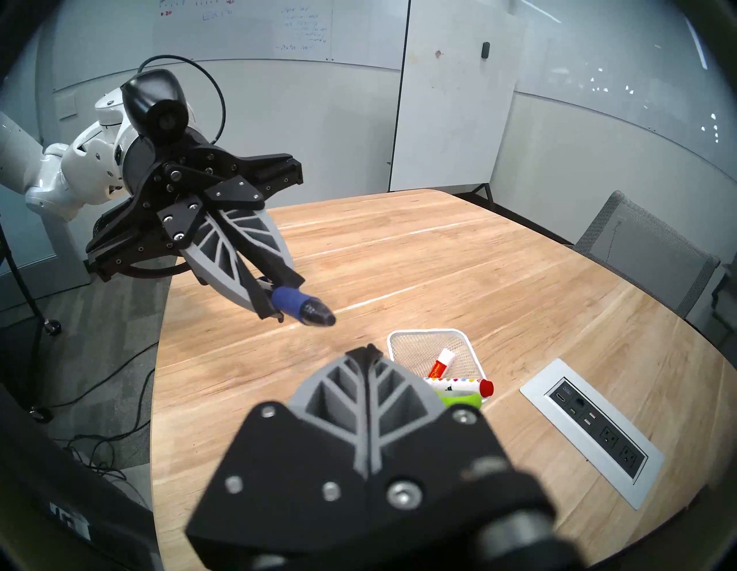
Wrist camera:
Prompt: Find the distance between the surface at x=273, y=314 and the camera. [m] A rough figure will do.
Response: 0.13 m

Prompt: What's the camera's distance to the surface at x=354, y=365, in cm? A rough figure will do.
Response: 10 cm

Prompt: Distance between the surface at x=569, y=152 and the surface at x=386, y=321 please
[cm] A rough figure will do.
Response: 252 cm

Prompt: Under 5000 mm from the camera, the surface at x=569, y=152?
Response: yep

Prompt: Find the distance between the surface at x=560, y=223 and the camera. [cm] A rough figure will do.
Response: 229 cm

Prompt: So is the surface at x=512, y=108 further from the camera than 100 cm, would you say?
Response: yep

